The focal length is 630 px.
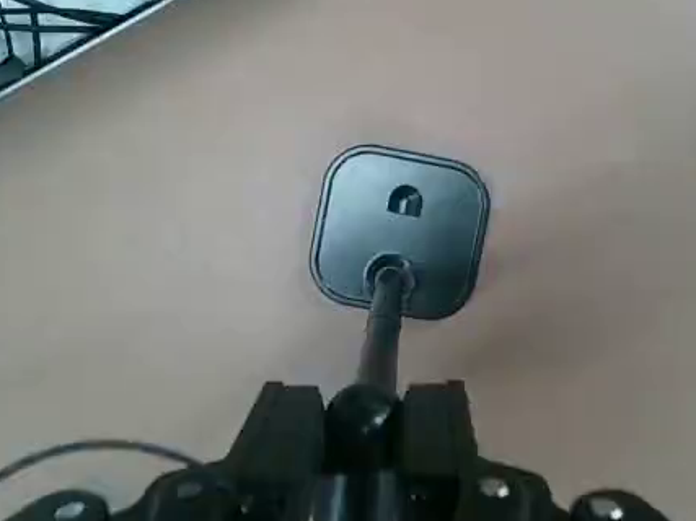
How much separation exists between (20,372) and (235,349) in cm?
16.7

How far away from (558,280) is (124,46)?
381 millimetres

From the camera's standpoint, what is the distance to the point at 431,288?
46.9cm

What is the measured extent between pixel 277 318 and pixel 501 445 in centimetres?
19.9

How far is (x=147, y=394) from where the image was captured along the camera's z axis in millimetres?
509

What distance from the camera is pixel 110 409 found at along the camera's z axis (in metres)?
0.511

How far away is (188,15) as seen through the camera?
0.485 meters

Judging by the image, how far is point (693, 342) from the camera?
0.473 metres

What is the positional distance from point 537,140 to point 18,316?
16.62 inches

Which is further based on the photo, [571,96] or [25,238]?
[25,238]

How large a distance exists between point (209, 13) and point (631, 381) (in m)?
0.434

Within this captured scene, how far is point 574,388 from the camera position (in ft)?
1.584

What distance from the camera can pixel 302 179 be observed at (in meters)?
0.487

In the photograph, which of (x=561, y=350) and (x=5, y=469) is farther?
(x=5, y=469)

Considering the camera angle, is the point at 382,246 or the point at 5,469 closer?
the point at 382,246

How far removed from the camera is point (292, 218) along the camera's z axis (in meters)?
0.490

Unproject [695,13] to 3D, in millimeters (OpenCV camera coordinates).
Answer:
(270, -192, 454)

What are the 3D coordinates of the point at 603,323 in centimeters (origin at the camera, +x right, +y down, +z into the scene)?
(19.9, 4.9, 47.7)

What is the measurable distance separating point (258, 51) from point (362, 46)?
0.080 metres

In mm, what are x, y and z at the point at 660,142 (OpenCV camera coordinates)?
(243, -91, 464)

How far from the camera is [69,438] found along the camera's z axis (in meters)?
0.515
